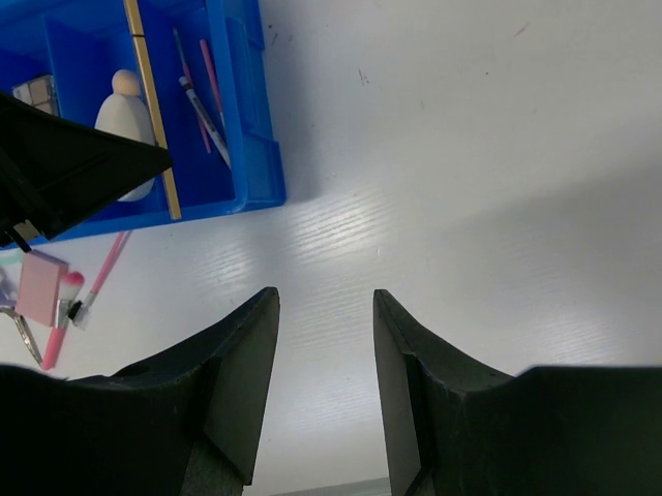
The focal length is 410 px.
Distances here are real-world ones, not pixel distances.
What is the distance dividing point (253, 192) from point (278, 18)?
162mm

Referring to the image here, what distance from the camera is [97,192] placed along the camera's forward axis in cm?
22.9

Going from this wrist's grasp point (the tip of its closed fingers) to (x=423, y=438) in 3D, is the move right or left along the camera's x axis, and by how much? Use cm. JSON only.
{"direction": "right", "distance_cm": 1.9}

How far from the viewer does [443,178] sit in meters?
0.322

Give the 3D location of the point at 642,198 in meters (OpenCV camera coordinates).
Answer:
(0.216, -0.033, 0.287)

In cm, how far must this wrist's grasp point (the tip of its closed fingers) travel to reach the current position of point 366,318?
20.9

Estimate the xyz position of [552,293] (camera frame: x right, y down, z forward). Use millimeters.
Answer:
(163, 38, 310)

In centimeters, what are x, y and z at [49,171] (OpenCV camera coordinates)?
(-15.4, -3.9, 21.2)

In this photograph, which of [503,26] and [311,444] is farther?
[311,444]

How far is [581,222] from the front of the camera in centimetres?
29.9

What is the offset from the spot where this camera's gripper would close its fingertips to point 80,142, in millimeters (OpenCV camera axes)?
(-138, -76, 73)

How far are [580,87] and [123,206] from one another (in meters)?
0.397

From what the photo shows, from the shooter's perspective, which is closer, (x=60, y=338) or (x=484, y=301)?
(x=484, y=301)

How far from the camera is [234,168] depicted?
0.278m

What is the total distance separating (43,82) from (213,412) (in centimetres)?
41.4

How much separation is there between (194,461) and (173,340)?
0.373 metres

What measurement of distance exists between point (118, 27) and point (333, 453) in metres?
0.439

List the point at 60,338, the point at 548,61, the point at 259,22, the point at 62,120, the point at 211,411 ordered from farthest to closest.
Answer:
1. the point at 60,338
2. the point at 259,22
3. the point at 548,61
4. the point at 62,120
5. the point at 211,411

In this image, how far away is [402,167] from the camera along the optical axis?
33.0cm

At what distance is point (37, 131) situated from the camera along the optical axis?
20.9 cm

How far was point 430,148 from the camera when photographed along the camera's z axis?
0.322 meters

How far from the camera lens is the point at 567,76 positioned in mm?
291

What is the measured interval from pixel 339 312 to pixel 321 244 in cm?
6.2

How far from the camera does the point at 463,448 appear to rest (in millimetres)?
51

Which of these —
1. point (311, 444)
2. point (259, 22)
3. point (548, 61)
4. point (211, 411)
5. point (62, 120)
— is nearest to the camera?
point (211, 411)

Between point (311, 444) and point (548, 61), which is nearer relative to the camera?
point (548, 61)

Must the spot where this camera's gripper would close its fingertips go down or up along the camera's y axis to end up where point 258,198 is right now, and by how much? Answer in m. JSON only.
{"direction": "up", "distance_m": 0.054}
